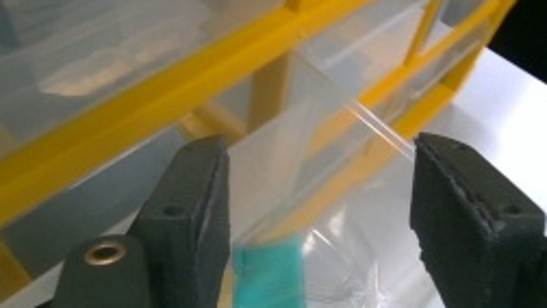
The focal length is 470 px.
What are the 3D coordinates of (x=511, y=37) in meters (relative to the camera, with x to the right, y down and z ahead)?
(0.337, -0.165, 0.659)

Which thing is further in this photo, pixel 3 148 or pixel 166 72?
pixel 166 72

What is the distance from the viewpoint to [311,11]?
153mm

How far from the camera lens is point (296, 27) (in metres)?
0.151

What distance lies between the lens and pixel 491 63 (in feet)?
1.593

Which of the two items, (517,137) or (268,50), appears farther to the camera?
(517,137)

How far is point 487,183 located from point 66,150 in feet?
0.297

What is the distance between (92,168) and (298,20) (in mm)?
78

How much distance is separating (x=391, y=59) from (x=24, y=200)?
0.708 ft

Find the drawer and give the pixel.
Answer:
[348, 287]

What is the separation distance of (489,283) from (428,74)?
263mm

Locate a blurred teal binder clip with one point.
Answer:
[270,302]

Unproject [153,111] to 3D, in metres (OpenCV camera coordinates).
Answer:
(-0.031, -0.011, 0.123)

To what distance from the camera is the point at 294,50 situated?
15.9 centimetres

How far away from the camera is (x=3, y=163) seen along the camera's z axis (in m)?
0.105

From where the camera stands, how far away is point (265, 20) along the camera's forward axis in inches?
5.75

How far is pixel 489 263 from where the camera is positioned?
7.2cm

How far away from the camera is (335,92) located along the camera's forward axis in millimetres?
158

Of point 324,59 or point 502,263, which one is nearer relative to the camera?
point 502,263
